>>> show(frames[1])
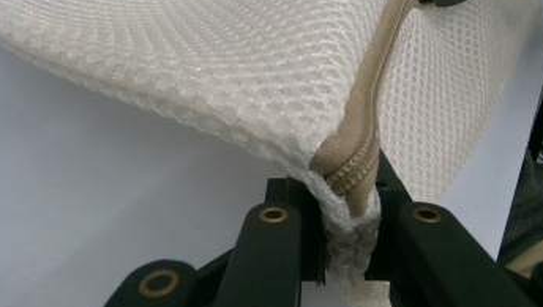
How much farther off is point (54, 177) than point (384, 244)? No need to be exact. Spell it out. three centimetres
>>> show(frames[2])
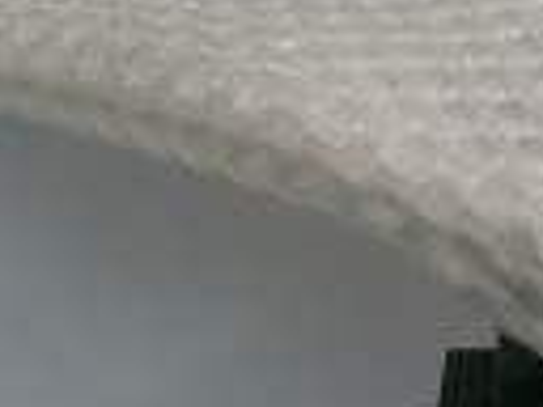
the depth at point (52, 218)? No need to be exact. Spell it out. fourteen centimetres
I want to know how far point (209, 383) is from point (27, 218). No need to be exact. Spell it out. four centimetres
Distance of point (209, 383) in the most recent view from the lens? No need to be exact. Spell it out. thirteen centimetres
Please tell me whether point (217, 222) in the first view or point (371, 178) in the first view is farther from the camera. point (217, 222) in the first view
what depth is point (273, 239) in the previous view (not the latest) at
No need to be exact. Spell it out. six centimetres
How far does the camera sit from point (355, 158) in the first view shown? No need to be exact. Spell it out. seven centimetres
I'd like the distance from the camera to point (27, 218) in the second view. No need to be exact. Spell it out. fourteen centimetres
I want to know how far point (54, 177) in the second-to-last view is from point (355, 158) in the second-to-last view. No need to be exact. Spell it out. nine centimetres
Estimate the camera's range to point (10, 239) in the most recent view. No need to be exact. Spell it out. fourteen centimetres
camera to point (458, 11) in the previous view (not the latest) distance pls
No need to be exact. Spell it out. seventeen centimetres
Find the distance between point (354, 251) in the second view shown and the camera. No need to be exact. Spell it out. thirteen centimetres
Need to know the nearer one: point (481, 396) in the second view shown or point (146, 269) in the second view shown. point (481, 396) in the second view shown
